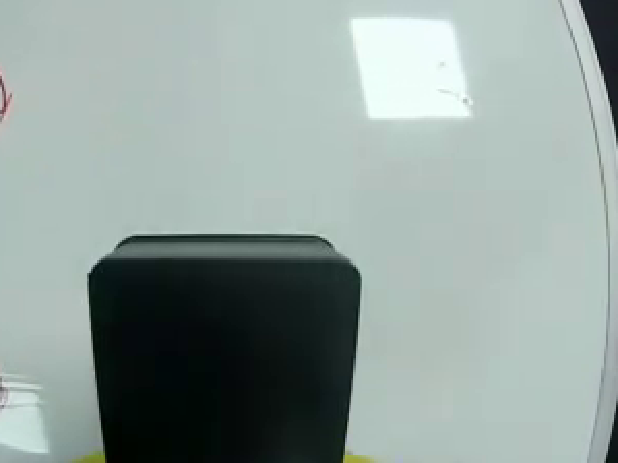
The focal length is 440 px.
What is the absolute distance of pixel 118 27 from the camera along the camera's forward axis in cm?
18.6

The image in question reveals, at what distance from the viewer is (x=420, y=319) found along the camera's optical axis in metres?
0.193

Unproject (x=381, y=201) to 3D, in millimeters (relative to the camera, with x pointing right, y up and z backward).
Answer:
(32, 14, -193)

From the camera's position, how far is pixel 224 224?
0.616 feet

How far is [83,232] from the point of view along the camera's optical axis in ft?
0.597

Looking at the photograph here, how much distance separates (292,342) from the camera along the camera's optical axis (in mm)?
77

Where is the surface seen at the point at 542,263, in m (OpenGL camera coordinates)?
(0.120, -0.012, -0.199)

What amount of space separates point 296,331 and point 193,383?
21 millimetres

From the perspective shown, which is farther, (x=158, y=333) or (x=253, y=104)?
(x=253, y=104)

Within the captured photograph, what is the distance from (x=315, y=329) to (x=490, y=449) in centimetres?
18.0

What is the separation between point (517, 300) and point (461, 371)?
0.044 m

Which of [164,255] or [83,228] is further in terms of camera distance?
[83,228]

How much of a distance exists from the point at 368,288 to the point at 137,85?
0.141m

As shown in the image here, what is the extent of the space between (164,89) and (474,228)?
0.512 ft

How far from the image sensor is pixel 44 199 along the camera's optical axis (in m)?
0.181

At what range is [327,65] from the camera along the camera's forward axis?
0.632 feet

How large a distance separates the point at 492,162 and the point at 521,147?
0.068ft

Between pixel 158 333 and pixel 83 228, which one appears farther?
pixel 83 228

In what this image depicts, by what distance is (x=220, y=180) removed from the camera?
0.187 m

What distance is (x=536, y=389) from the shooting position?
198mm

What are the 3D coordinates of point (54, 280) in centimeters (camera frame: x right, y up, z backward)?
(-12.0, -2.1, -18.0)
